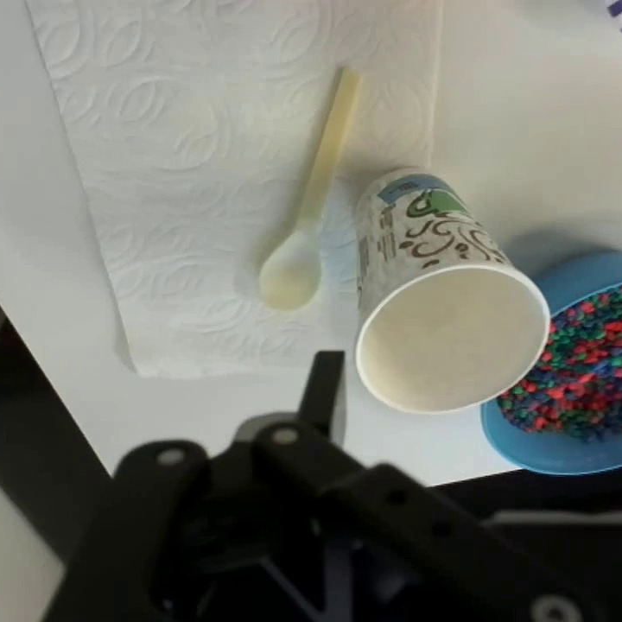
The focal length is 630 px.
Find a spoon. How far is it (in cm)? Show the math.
Location: (318, 185)
Opposite edges: (277, 308), (356, 107)
Size in pixels = sqrt((356 - 277)**2 + (308 - 107)**2) = 216 px
Physical size ~ 12.5 cm
Depth = focal length * physical size / size in pixels = 630 * 12.5 / 216 = 36.5 cm
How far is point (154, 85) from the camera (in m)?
0.29
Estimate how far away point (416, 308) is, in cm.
29.2
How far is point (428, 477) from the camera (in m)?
0.54
